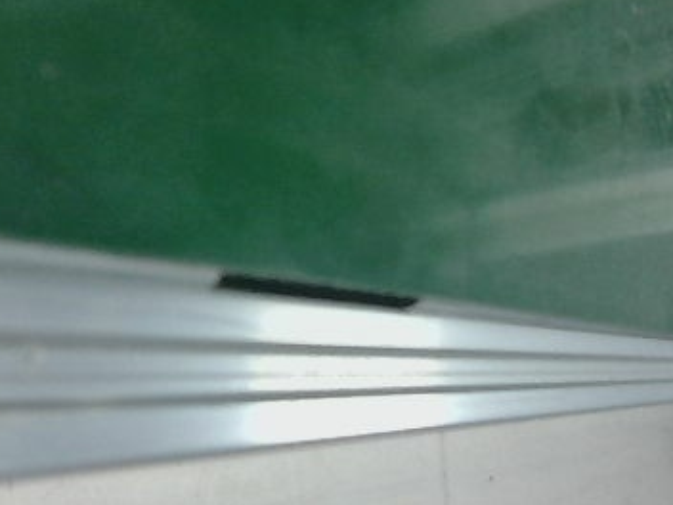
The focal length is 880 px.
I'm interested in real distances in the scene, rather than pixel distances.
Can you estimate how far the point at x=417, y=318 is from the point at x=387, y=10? 4.8 centimeters.
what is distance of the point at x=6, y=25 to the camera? 11.1 centimeters.
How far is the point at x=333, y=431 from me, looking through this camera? 12.2 centimeters.
